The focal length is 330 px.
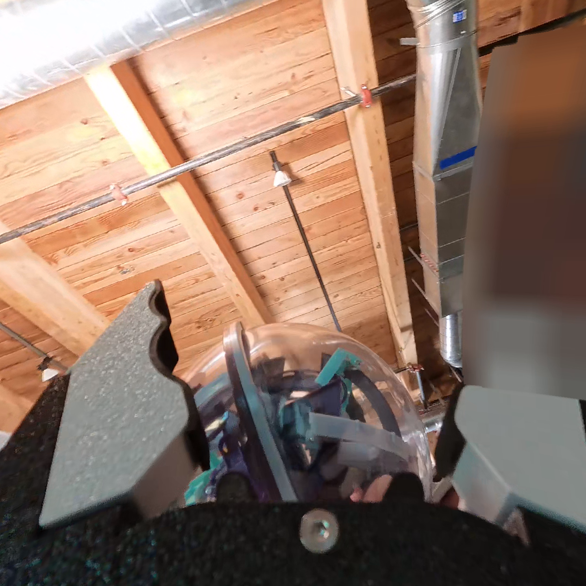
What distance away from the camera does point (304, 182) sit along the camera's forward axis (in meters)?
2.479

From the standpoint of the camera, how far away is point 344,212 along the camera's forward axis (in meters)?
2.680

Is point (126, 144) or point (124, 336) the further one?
point (126, 144)

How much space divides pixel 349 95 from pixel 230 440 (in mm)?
2215

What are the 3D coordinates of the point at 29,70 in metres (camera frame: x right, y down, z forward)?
(-0.918, -0.783, 1.280)

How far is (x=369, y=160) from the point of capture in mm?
2094

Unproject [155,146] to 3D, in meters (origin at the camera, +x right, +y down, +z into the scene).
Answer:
(-0.718, -0.776, 1.852)

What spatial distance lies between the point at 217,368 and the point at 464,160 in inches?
77.12

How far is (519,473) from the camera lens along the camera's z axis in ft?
0.185

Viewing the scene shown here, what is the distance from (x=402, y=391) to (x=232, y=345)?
0.278ft

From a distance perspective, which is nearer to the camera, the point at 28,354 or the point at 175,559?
the point at 175,559

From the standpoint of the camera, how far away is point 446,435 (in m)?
0.069

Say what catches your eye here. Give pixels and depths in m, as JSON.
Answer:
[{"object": "wooden plank ceiling", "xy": [193, 114], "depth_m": 2.125}, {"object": "rectangular duct", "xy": [445, 186], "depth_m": 1.768}, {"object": "maze ball", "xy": [312, 414], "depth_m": 0.126}]

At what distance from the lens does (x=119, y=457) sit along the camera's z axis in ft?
0.217

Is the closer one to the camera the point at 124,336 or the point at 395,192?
the point at 124,336

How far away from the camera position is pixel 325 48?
200.5cm

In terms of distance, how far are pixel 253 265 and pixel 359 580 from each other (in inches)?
111.77

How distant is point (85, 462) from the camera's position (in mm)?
66
